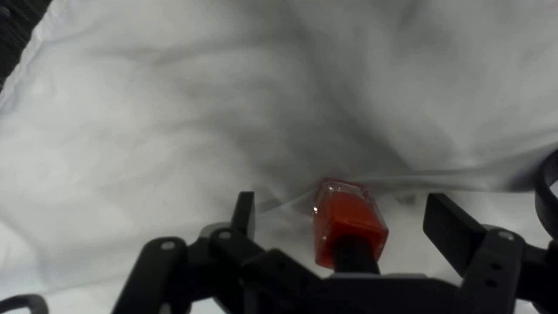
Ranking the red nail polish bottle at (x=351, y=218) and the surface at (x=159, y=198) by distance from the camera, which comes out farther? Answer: the surface at (x=159, y=198)
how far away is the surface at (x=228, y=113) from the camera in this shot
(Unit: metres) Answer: 0.168 metres
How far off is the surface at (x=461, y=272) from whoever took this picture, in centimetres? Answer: 13.2 centimetres
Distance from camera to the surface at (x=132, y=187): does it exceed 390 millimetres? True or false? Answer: false
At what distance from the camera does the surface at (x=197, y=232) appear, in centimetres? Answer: 19.1 centimetres
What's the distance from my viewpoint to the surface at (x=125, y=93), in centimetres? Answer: 16.7 centimetres
